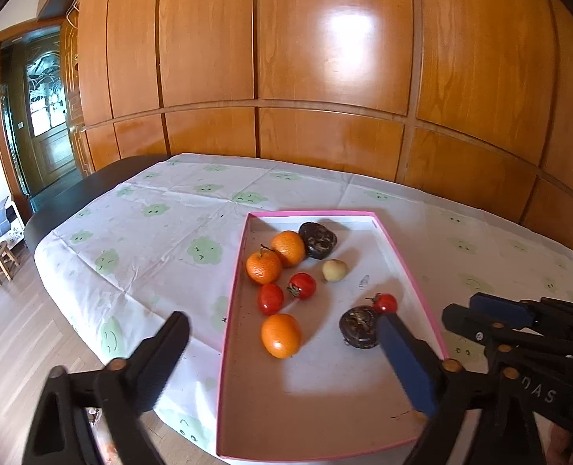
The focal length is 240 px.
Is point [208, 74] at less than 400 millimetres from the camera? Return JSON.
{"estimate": false}
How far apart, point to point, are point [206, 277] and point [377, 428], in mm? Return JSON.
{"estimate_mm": 245}
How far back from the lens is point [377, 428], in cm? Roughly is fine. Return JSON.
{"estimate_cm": 14}
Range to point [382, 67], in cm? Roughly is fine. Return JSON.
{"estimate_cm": 41}
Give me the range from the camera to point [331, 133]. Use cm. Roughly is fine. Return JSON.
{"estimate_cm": 55}
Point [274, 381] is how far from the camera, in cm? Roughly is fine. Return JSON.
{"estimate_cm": 18}
